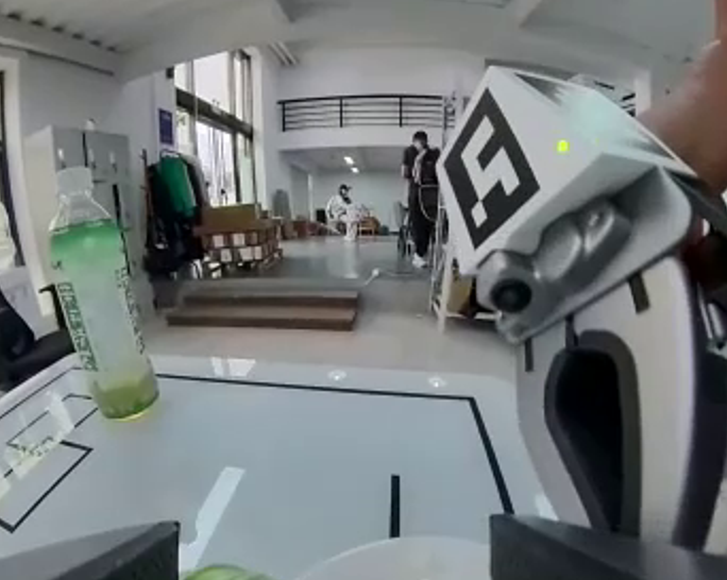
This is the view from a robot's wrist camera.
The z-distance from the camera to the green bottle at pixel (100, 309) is 0.2 metres.
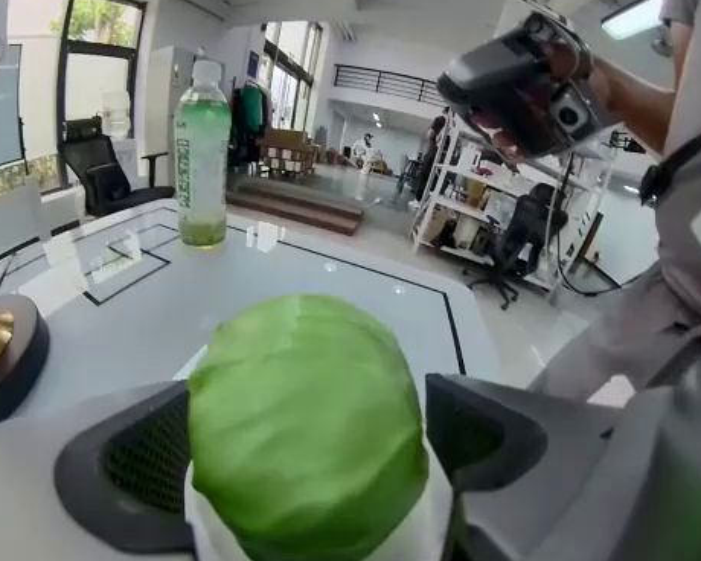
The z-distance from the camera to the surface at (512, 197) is 2.2 metres.
